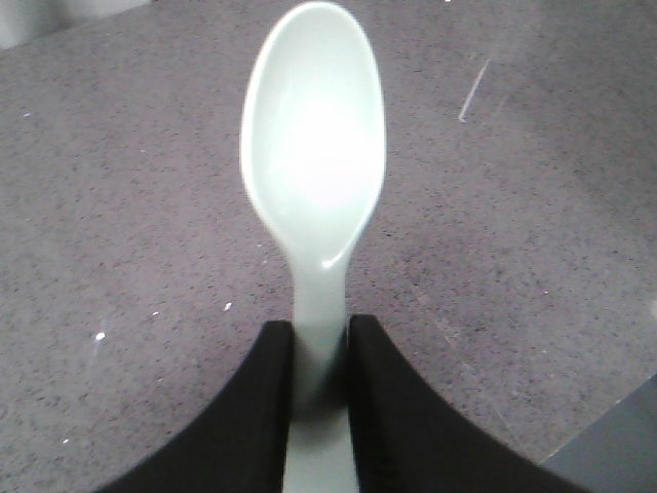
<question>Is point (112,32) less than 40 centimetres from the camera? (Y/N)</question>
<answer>N</answer>
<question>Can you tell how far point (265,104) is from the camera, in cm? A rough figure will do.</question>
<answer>I'd estimate 11 centimetres.</answer>
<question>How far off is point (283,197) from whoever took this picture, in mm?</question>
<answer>Depth: 110 millimetres.</answer>
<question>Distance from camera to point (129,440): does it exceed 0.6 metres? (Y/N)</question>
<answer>N</answer>
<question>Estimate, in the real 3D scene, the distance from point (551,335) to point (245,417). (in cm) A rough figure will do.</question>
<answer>Somewhere around 44 centimetres.</answer>
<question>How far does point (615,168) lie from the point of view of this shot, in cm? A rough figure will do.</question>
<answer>54 centimetres from the camera.</answer>
